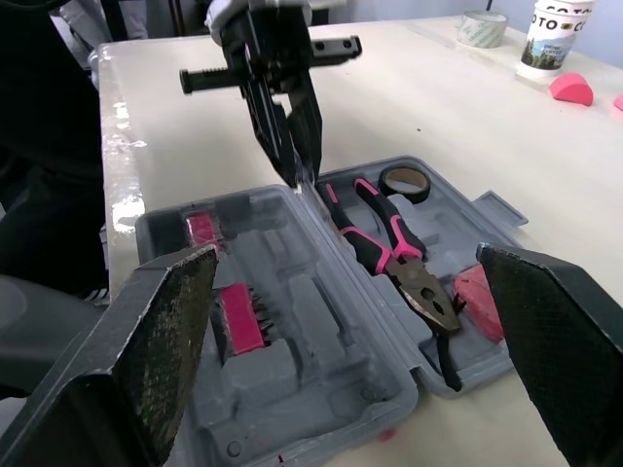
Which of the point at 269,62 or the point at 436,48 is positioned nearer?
the point at 269,62

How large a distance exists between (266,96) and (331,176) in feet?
0.341

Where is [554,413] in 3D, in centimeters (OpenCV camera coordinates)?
(4.7, 3.5, 7.1)

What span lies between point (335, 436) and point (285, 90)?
0.677 feet

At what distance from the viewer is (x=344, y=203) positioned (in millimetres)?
303

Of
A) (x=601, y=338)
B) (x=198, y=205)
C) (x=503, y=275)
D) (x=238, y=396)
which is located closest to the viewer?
(x=601, y=338)

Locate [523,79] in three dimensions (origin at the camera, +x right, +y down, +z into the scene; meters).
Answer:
(0.307, -0.221, 0.540)

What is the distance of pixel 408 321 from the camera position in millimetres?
219

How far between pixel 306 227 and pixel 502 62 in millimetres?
516

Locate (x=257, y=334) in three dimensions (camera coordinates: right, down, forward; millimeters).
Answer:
(-30, 56, 208)

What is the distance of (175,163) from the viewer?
36.6 cm

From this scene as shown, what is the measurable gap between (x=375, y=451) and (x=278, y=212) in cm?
17.5

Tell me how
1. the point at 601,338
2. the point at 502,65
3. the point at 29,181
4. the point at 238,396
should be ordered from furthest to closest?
1. the point at 29,181
2. the point at 502,65
3. the point at 238,396
4. the point at 601,338

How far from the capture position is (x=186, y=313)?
78 millimetres

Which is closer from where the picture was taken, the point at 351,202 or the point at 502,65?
the point at 351,202

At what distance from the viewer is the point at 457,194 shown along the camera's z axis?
11.94 inches

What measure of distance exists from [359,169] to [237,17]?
15.1 cm

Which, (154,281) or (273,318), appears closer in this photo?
(154,281)

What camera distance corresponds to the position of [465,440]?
180 mm

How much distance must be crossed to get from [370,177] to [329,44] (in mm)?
122

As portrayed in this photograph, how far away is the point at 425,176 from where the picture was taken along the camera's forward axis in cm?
32.0

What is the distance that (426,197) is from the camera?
1.019 feet

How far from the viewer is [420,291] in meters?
0.234
